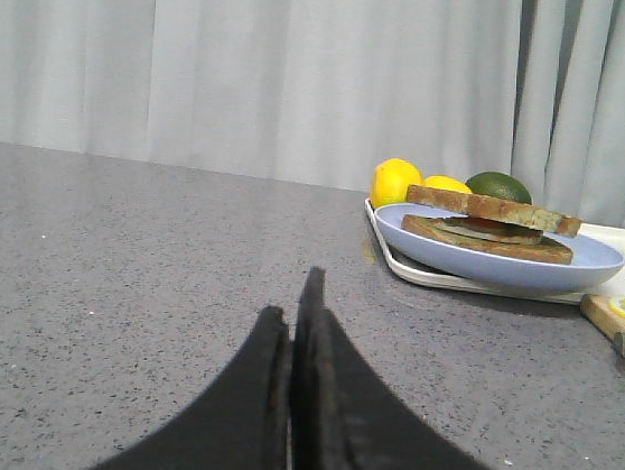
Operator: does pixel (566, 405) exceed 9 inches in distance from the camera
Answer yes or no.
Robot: Yes.
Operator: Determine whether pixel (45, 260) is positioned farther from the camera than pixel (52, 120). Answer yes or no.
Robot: No.
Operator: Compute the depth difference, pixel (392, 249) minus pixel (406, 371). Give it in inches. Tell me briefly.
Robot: With pixel (406, 371) set to zero depth, pixel (392, 249) sits at 7.5 inches.
